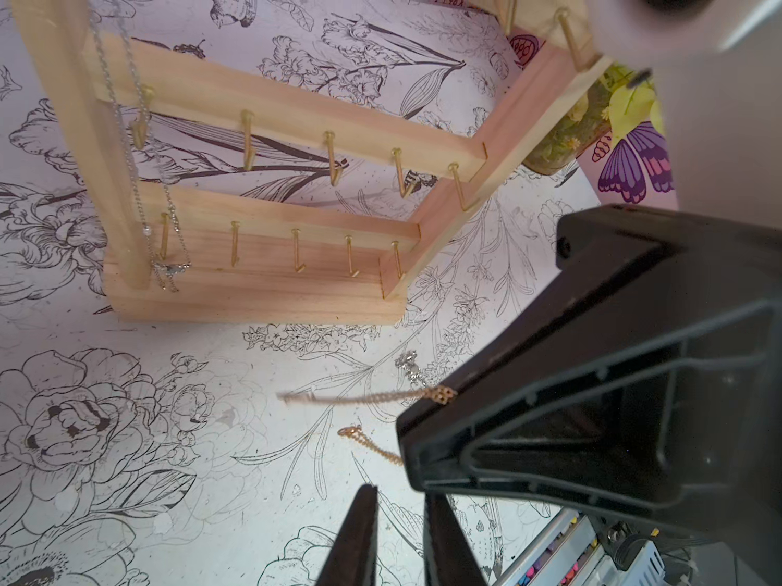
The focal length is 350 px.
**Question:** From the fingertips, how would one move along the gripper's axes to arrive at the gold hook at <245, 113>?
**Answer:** 7.4 cm left, 8.9 cm up, 12.2 cm forward.

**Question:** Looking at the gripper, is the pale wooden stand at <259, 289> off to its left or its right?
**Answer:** Left.

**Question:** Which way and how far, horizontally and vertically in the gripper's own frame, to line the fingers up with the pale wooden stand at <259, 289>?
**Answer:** 12.4 cm left, 3.6 cm down.

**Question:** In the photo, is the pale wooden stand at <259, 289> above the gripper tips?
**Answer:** Yes.

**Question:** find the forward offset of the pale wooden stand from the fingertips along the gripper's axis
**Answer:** 21.3 cm.

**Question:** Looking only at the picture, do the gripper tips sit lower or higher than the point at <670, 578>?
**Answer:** Higher.

